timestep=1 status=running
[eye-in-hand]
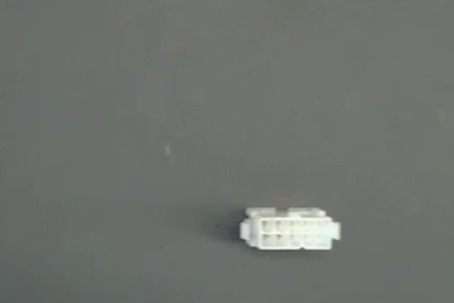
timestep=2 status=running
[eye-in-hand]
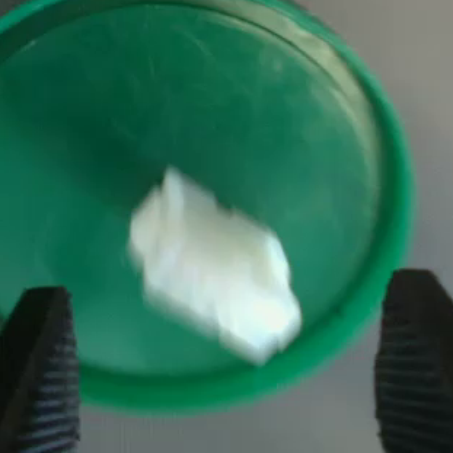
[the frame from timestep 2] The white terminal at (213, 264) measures 2 cm across.
